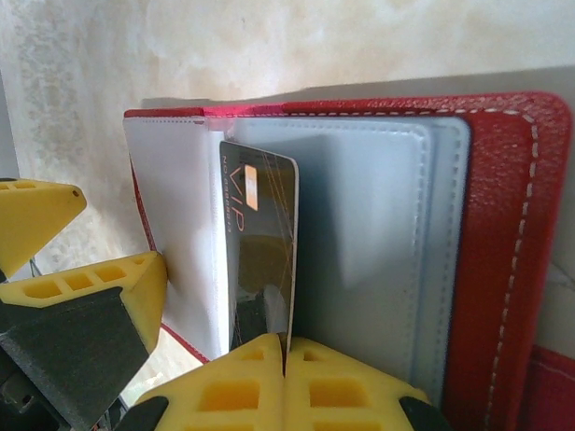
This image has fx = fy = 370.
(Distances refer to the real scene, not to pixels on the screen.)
Input: Distance of the point at <258, 80> relative to the point at <9, 296>? A rough figure will do. Answer in a sentence.
Output: From the point at <9, 296> to the point at <258, 80> it is 11 cm.
Input: I'm trying to tell which is farther from the camera, the point at <409, 106> or the point at <183, 282>. Answer in a sentence.
Output: Ranking the point at <409, 106> and the point at <183, 282> by depth, the farther comes out as the point at <183, 282>.
Input: Please report the distance between the lens and the point at <258, 80>. A rough figure will do. Answer in a sentence.
Output: In this image, the depth of the point at <258, 80> is roughly 10 cm.
Input: Need depth of the point at <47, 283> from the camera. A rough figure will do. Answer in a sentence.
Output: The distance between the lens and the point at <47, 283> is 13 cm.
